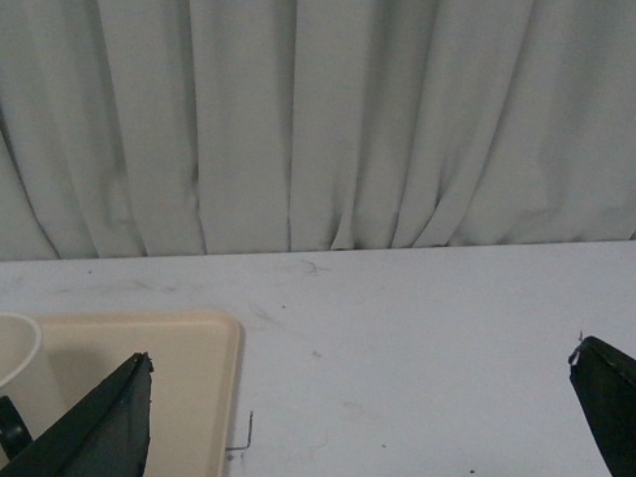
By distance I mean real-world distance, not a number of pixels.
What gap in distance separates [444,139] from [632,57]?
0.602 ft

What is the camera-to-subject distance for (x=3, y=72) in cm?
46.7

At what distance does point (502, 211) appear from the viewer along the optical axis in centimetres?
59.3

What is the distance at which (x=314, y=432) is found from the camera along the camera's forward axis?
1.315ft

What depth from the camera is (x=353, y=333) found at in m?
0.498

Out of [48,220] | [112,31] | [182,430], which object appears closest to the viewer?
[182,430]

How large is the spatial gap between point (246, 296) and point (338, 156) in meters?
0.175

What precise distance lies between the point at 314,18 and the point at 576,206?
1.199 ft

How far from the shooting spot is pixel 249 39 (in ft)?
1.494

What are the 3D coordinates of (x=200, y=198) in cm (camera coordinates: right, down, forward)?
(-12.5, -4.3, 55.1)

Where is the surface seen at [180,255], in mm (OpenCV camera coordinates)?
(-163, 20, 607)

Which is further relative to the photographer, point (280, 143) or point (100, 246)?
point (100, 246)

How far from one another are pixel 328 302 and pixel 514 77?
284 millimetres

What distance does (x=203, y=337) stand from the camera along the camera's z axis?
1.606ft

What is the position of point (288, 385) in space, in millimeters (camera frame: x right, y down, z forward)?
(-26, 126, 442)

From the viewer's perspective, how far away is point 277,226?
589mm

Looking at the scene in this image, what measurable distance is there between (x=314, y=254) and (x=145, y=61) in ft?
0.916

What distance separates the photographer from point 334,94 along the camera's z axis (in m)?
0.485

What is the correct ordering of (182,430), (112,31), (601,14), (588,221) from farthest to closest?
1. (588,221)
2. (601,14)
3. (112,31)
4. (182,430)

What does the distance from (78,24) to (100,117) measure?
0.285 ft

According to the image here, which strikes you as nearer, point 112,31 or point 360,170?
point 112,31

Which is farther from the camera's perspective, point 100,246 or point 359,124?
point 100,246

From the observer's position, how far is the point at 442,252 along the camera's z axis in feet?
2.028
